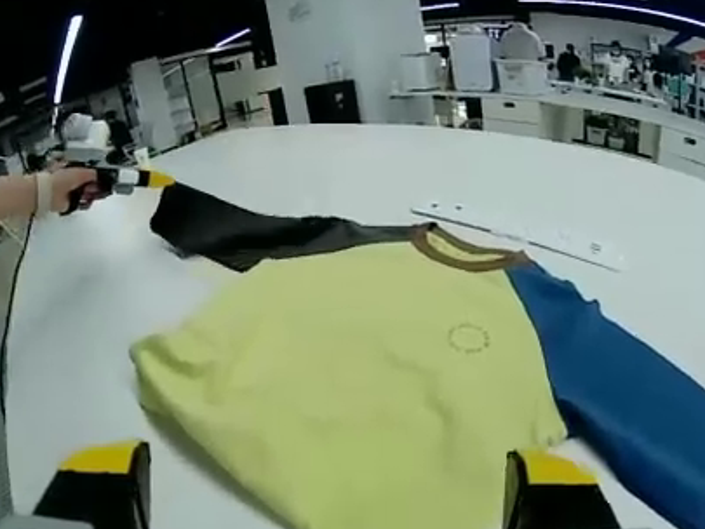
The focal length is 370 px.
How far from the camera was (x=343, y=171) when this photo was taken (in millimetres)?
730

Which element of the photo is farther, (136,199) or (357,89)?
(357,89)

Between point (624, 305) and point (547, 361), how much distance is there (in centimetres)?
12.6

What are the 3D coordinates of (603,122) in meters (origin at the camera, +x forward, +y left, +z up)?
(3.503, -3.103, 1.750)

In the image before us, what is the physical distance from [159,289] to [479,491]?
407mm

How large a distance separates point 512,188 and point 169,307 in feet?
1.74

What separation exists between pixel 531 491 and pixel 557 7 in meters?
6.91

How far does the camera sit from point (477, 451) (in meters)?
0.19

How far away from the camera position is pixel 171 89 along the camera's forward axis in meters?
5.07

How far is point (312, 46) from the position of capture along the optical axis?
2.69m

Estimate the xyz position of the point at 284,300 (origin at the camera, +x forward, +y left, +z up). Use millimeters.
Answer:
(343, 64, -34)

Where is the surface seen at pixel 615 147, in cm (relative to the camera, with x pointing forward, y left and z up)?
(349.1, -323.7, 145.1)

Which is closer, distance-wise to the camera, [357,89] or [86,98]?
[357,89]

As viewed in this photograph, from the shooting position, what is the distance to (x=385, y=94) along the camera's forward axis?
2.76m

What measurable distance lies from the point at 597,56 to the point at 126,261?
6447 mm

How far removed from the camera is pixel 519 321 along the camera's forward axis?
0.28 m

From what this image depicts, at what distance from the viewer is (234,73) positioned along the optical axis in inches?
214.44

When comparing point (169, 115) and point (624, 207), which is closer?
point (624, 207)

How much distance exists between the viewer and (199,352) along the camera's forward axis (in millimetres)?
252

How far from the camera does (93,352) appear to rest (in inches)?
12.30

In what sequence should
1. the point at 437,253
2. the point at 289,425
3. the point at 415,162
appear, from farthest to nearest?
1. the point at 415,162
2. the point at 437,253
3. the point at 289,425

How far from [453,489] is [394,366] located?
4.17 inches

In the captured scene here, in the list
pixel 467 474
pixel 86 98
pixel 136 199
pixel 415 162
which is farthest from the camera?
pixel 86 98
